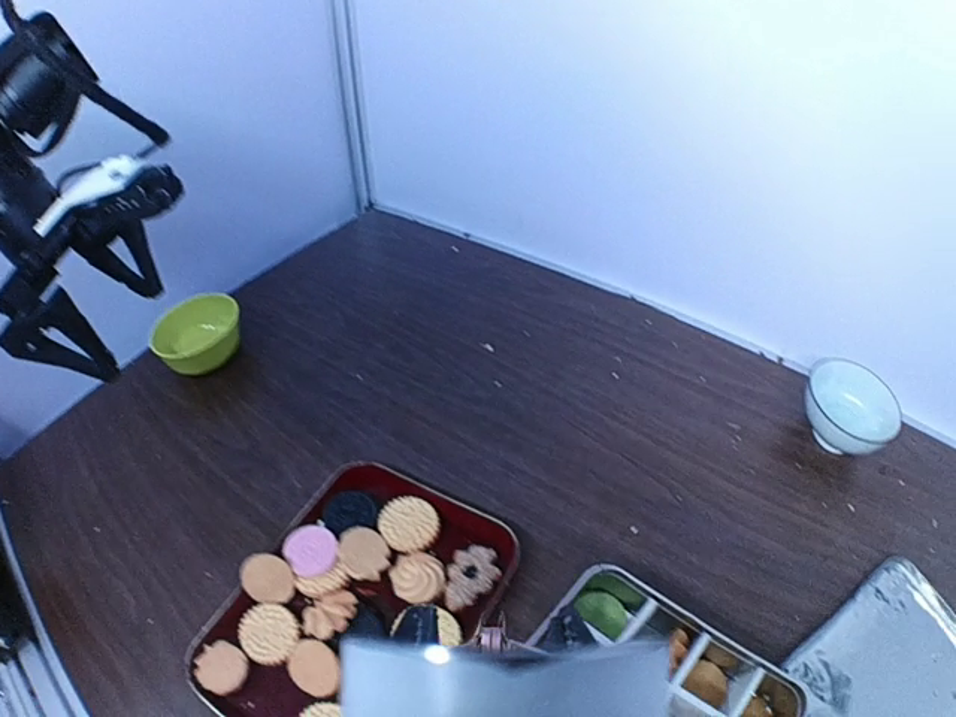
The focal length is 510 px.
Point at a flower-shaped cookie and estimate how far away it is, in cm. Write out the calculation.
Location: (472, 574)
Edge pixels: (448, 578), (498, 578)
Size in pixels = 498 - 448 = 50 px
Physical size: about 3.6 cm
Distance from the camera = focal length * physical size / size in pixels = 510 * 3.6 / 50 = 36.7 cm
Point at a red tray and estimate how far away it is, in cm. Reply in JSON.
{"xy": [271, 695], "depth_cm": 27.7}
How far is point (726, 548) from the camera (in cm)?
36.5
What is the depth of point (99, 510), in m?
0.38
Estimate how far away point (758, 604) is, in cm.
32.5
